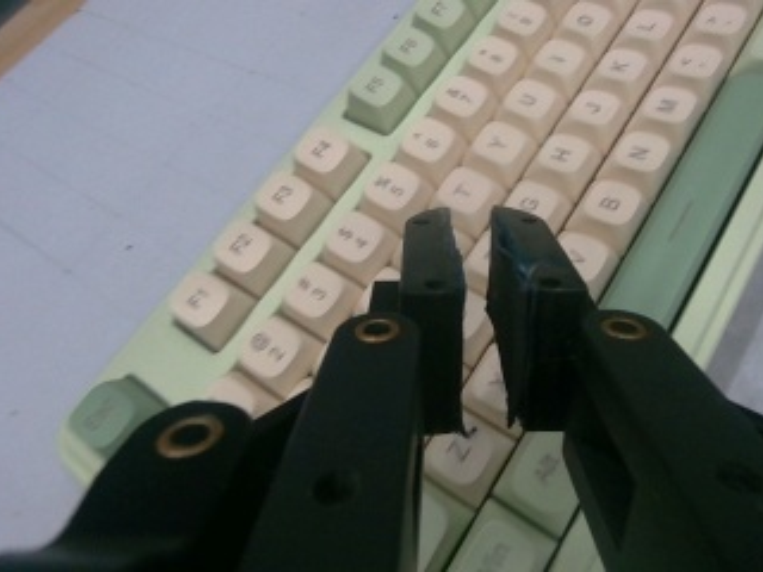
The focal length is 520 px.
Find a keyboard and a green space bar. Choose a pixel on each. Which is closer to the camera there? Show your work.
Keyboard: at (621, 115), depth: about 15.2 cm
Green space bar: at (659, 270), depth: about 12.9 cm
Depths: 12.9 < 15.2
Closer to the camera: green space bar
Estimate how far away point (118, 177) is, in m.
0.231
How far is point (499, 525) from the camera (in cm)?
11.1
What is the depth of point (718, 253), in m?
0.135
